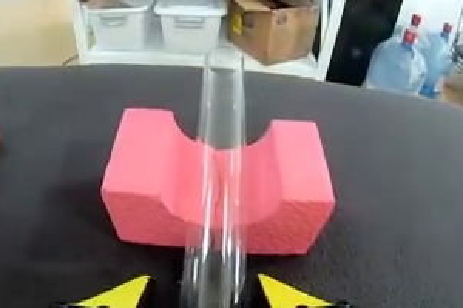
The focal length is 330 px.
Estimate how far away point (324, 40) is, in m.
1.32
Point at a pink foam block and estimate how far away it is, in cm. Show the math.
Location: (152, 188)
Endpoints: (103, 174), (333, 191)
Apparent size = √((333 − 103)² + (191 − 174)²) = 231 px
True size ≈ 7.9 cm
Distance = focal length × true size ÷ apparent size = 330 × 7.9 ÷ 231 = 11.3 cm
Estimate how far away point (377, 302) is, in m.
0.12
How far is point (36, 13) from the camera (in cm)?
229.2
